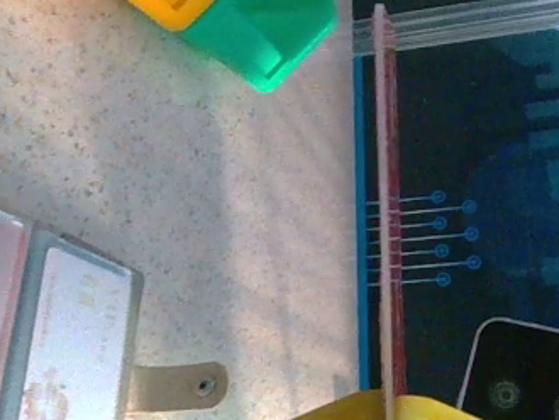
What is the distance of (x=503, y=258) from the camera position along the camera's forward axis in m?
0.78

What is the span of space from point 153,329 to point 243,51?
16.5 centimetres

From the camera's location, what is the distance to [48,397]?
0.25 metres

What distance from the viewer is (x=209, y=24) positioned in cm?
34.4

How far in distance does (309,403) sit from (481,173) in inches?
16.57

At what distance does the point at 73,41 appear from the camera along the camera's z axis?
0.30 m

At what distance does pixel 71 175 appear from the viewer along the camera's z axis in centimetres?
29.3

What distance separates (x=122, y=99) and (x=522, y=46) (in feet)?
2.29

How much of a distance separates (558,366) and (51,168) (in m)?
0.21

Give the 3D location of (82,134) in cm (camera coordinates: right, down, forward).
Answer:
(-8.5, -3.3, 30.2)

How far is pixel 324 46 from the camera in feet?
2.35

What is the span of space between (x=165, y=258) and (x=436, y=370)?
19.87 inches

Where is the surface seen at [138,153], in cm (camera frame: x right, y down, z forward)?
(-6.9, -2.9, 34.3)

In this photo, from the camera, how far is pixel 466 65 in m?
0.89

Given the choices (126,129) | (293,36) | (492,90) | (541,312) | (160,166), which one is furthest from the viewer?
(492,90)

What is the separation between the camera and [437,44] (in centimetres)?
91.4

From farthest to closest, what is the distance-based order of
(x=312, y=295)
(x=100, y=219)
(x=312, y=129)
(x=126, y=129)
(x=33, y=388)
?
(x=312, y=129) > (x=312, y=295) > (x=126, y=129) > (x=100, y=219) > (x=33, y=388)

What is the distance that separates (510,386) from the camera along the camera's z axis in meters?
0.18

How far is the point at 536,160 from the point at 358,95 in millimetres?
257

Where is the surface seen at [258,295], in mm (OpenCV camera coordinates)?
(-14, 60, 472)

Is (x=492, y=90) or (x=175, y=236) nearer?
(x=175, y=236)

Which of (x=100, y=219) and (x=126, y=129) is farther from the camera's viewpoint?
(x=126, y=129)

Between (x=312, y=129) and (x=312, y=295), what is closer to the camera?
(x=312, y=295)
